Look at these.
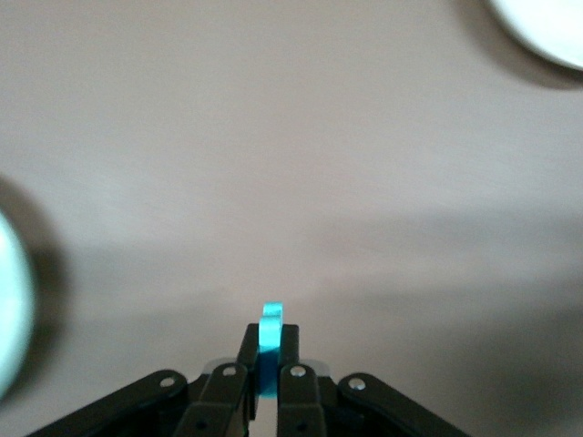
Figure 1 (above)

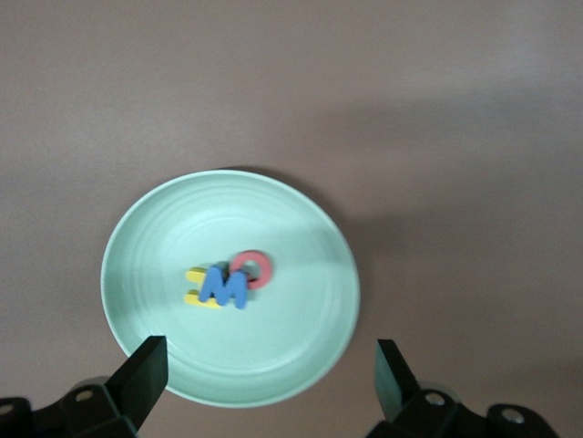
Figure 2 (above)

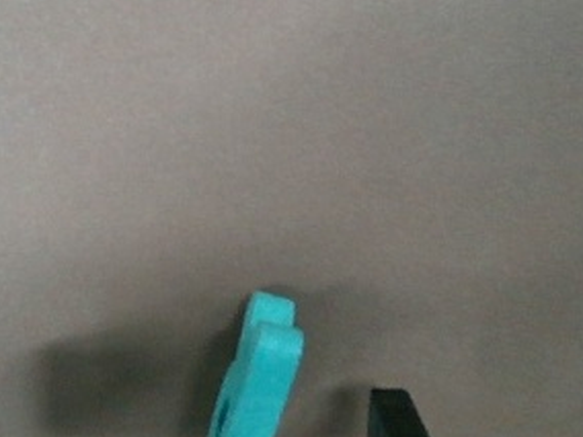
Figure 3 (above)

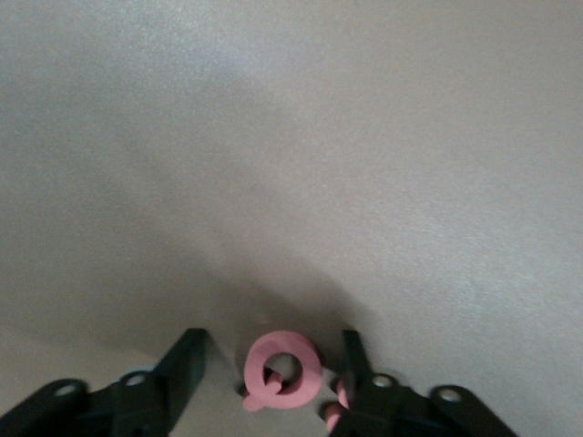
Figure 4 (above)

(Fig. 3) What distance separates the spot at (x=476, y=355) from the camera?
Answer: Approximately 169 mm.
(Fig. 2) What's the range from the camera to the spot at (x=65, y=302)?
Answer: Approximately 304 mm.
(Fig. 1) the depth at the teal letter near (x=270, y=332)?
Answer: Approximately 137 mm.
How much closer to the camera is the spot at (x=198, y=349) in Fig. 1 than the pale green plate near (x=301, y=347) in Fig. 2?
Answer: 39 mm.
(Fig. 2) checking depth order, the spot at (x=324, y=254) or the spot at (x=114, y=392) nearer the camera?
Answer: The spot at (x=114, y=392).
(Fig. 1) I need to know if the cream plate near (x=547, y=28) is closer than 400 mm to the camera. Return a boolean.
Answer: True
